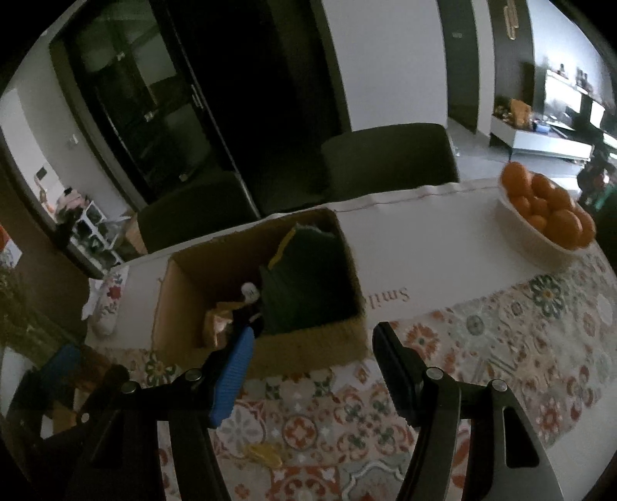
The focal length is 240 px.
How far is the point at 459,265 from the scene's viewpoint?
13.96 inches

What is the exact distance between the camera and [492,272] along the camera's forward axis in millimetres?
327

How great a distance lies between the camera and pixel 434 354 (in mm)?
283

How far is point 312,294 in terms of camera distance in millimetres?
267

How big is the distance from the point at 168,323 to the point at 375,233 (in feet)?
1.239

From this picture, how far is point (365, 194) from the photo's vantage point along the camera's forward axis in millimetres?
548

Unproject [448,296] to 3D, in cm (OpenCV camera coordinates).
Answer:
(21.4, 4.9, 32.8)

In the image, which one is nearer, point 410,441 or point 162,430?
point 410,441

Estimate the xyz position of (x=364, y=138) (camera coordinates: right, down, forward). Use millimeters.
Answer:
(127, -306, 504)

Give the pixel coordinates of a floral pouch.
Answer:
[108,305]

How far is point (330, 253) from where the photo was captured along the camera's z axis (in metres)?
0.262

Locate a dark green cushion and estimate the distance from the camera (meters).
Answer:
(309, 285), 0.273 meters

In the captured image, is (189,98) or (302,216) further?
(189,98)

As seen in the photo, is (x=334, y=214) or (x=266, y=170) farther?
(x=266, y=170)

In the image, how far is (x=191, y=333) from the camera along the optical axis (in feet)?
0.969

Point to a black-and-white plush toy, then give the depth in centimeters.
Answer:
(251, 305), 28.7 centimeters

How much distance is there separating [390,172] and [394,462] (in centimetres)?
57.9

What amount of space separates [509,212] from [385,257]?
322 mm

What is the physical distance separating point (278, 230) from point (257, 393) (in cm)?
23.6

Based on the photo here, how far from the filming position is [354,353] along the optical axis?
26.6cm
